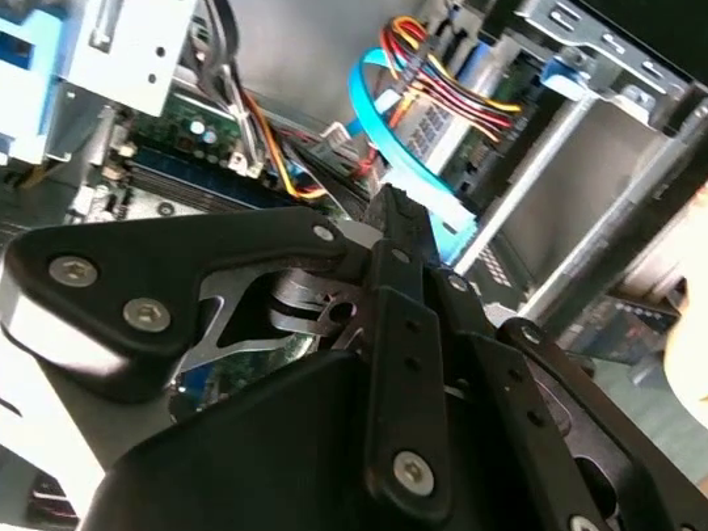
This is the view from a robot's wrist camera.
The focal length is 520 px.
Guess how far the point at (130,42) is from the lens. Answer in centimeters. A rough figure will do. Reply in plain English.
17 centimetres or so.
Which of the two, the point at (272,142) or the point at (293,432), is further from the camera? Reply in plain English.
The point at (272,142), by depth.
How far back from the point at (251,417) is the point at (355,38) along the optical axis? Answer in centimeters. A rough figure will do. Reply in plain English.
27 centimetres.
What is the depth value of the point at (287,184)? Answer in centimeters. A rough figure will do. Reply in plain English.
I'd say 33 centimetres.
